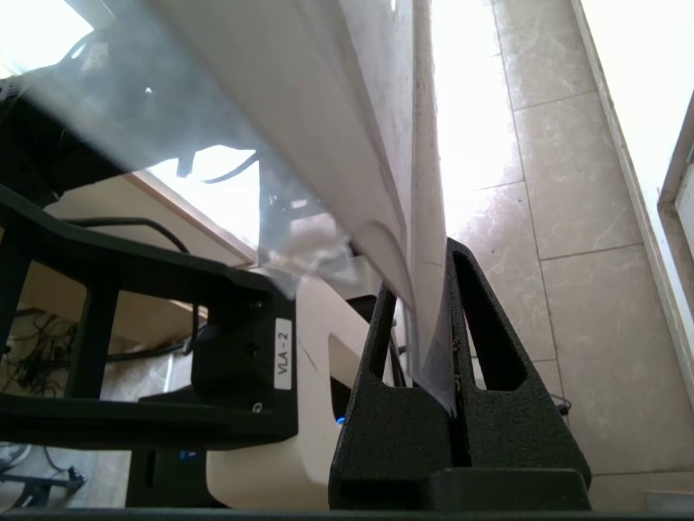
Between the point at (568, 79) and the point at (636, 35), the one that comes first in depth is the point at (636, 35).
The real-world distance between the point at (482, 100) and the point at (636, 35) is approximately 672 mm.
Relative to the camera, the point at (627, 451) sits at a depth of 1053 mm.
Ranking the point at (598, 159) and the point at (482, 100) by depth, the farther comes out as the point at (482, 100).
